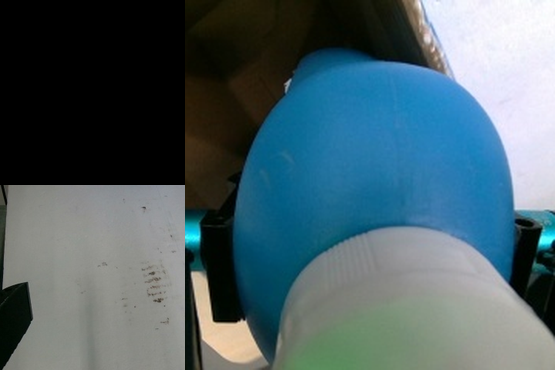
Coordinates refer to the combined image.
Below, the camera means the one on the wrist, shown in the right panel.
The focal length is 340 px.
**Question:** Order point (547, 155) and the blue bottle at (377, 192) by distance to the camera: which is closest?
**Answer:** The blue bottle at (377, 192).

**Question:** Next: point (324, 20) or point (508, 133), which is closer to the camera?
**Answer:** Point (324, 20).

**Question:** Now find how far point (508, 133) is from the blue bottle at (377, 192). Answer in millimeters.
**Answer:** About 248 mm.

**Question:** Is point (227, 46) at less than 160 mm from the camera? (yes/no)
**Answer:** No.

**Question:** I want to know how far point (486, 25) is from the camera. Answer in millimeters.
**Answer:** About 250 mm.

**Question:** Work out how far point (501, 20) is from the camera's viewpoint. Answer in millimeters.
**Answer:** About 251 mm.

**Question:** Could you tell me how far apart point (501, 20) and point (547, 155) really are, in millimeters?
**Answer:** About 119 mm.

